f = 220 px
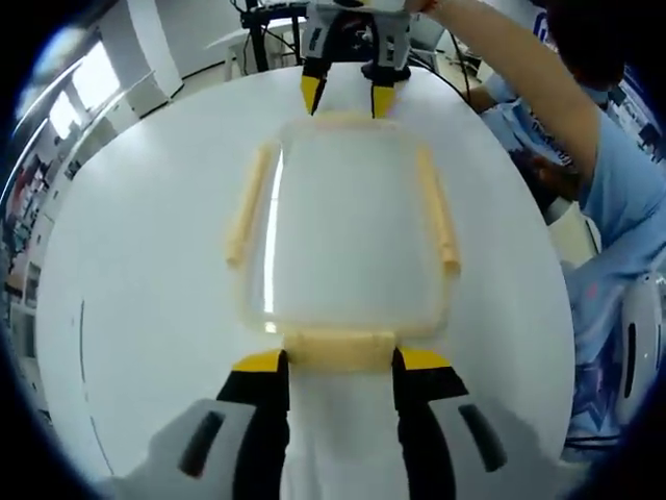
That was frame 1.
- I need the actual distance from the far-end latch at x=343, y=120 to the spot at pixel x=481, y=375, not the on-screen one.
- Close to 27.3 cm.
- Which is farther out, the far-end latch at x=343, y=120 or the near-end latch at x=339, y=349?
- My answer is the far-end latch.
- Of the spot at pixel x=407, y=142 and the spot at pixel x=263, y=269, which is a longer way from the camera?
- Farther: the spot at pixel x=407, y=142
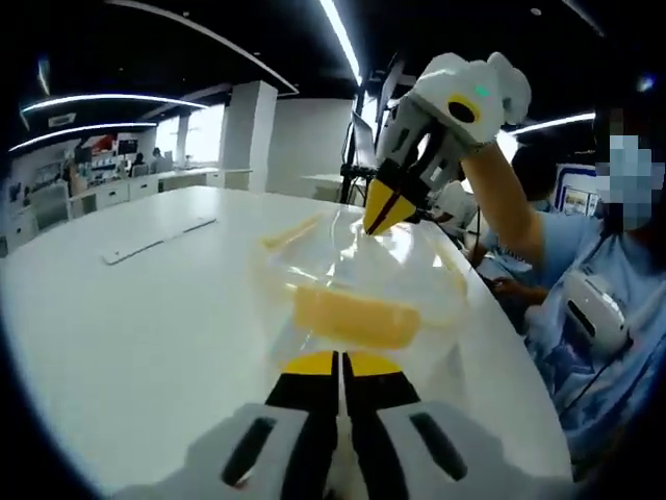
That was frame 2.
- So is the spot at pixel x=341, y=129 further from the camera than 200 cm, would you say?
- Yes
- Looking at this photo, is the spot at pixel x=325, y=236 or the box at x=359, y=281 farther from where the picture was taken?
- The spot at pixel x=325, y=236 lies farther out.
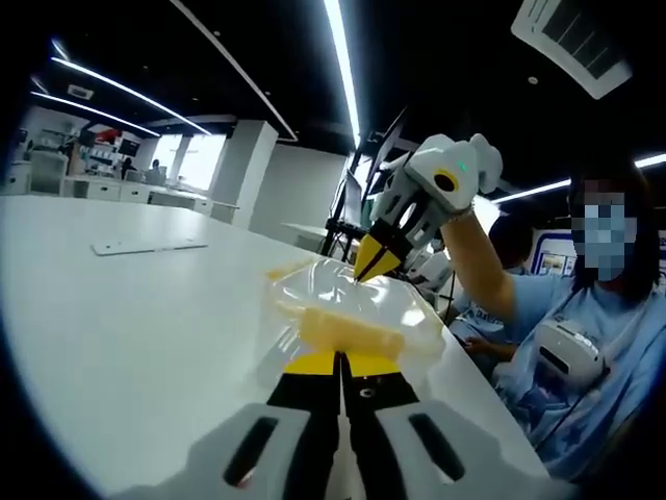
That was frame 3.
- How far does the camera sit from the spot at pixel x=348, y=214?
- The depth is 102.3 cm.
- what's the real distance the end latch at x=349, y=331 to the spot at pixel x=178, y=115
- About 629.6 cm, straight-line.
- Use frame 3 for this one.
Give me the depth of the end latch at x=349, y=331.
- About 12.1 cm from the camera.
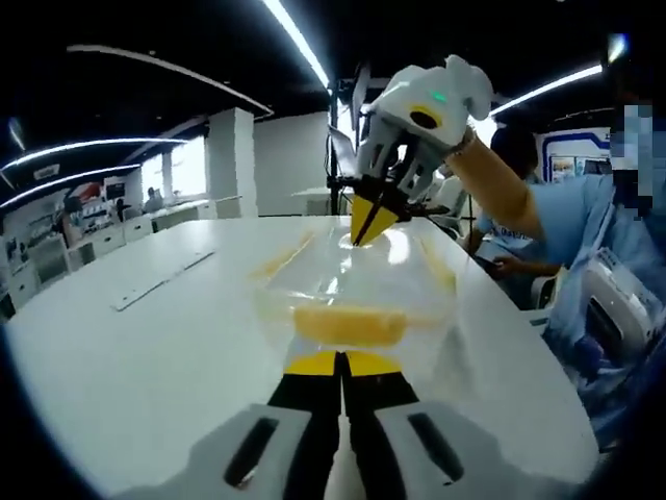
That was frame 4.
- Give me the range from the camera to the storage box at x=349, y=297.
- It's about 24.9 cm away.
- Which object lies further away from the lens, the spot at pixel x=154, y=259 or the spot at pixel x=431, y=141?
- I think the spot at pixel x=154, y=259.
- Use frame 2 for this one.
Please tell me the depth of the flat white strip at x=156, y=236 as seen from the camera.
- It's roughly 32.8 cm from the lens.
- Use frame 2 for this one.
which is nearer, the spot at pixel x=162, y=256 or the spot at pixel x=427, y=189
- The spot at pixel x=427, y=189 is closest.
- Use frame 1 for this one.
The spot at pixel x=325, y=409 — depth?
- Roughly 10.9 cm.
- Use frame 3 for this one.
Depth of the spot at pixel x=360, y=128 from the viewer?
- Its depth is about 352.5 cm.
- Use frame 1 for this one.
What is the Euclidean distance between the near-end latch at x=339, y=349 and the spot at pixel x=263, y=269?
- It's about 7.6 cm.
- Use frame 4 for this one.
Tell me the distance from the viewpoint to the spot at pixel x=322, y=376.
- Its depth is about 8.2 cm.
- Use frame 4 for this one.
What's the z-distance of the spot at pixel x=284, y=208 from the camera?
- It's 521.5 cm away.
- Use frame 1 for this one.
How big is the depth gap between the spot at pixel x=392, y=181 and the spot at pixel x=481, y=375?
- By about 6.7 cm.
